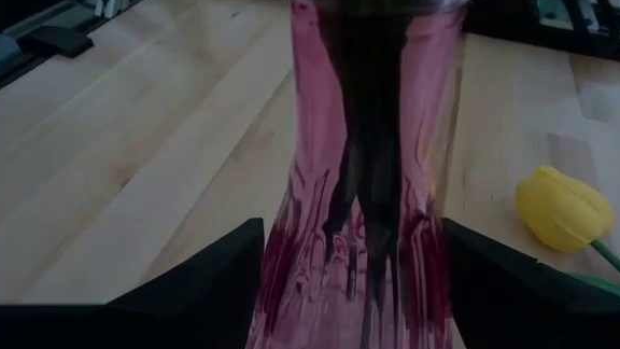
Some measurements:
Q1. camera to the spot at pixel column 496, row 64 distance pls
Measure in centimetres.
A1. Maybe 30 cm.

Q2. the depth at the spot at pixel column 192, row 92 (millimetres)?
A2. That's 268 mm.

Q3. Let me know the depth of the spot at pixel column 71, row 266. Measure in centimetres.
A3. The camera is 18 cm from the spot at pixel column 71, row 266.

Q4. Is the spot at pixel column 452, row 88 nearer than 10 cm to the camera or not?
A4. No

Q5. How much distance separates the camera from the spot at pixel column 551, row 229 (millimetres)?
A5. 176 mm.

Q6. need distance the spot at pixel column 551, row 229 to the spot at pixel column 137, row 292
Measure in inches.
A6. Approximately 8 in.

